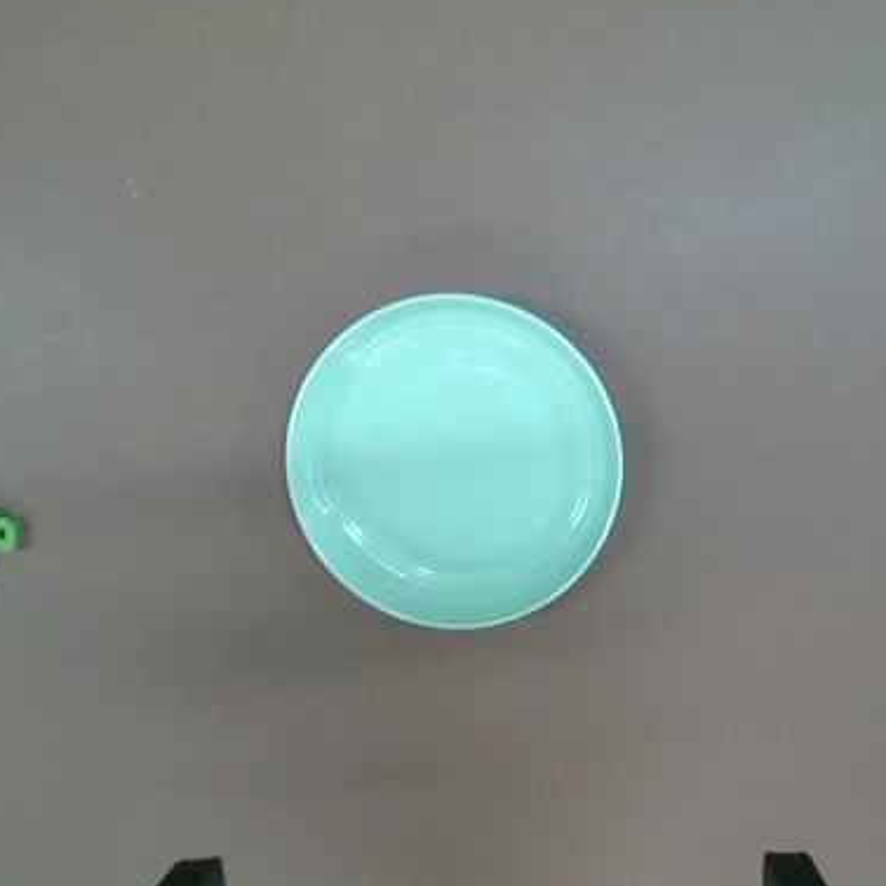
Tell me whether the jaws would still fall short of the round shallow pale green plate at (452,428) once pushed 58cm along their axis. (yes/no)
No.
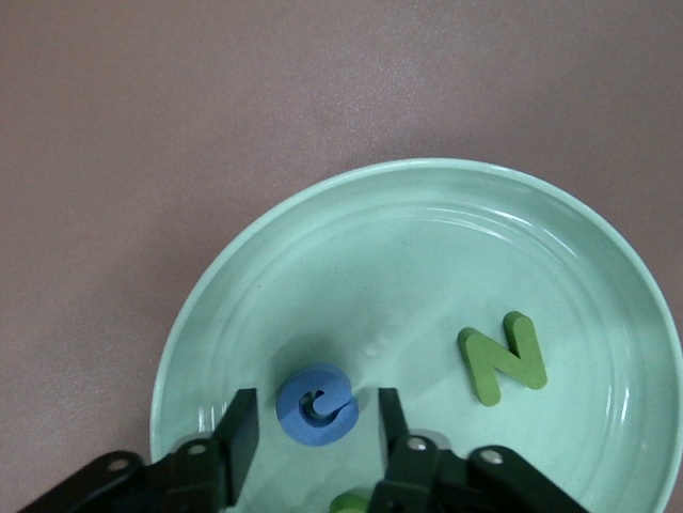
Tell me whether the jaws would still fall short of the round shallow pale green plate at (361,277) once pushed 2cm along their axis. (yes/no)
No.
